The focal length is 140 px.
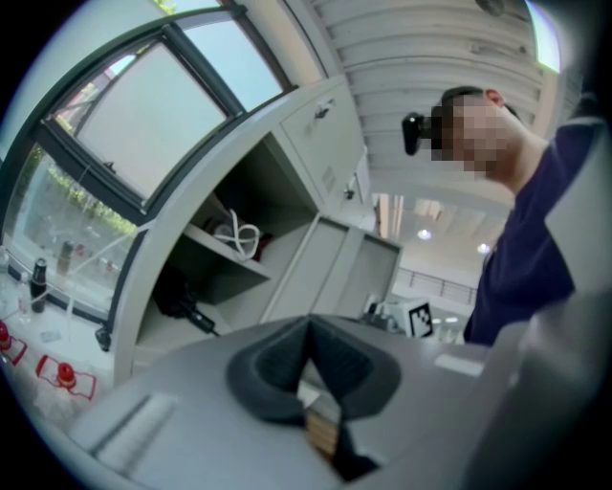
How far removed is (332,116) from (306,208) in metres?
0.294

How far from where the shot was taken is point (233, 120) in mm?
660

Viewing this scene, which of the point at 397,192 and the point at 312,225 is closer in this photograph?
the point at 312,225

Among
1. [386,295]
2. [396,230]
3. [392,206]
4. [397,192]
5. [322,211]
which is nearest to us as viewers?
[386,295]

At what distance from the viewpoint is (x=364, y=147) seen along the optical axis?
587 millimetres

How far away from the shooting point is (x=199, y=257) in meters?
0.504

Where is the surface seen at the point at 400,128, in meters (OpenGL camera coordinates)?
(0.951, 1.193, -1.091)

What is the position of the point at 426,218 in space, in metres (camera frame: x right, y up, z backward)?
(4.178, 0.919, -4.219)

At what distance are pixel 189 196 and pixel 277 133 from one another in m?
0.192

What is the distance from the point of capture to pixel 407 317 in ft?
0.509

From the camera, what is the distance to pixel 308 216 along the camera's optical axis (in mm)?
435

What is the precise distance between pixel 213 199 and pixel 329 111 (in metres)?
0.403

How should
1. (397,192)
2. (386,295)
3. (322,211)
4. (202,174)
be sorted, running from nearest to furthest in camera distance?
(202,174) → (386,295) → (322,211) → (397,192)

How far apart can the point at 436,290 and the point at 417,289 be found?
81.5 cm

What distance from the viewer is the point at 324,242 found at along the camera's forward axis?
1.252 ft

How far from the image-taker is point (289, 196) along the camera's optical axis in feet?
1.315

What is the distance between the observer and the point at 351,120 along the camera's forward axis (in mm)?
433

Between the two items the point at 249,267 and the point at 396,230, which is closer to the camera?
the point at 249,267

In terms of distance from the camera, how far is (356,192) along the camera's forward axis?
601 mm

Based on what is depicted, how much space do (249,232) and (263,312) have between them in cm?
23.5

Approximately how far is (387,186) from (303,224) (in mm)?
1673

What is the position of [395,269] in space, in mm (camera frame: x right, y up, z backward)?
(224, -63, -332)

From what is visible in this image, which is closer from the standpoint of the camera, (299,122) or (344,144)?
(299,122)
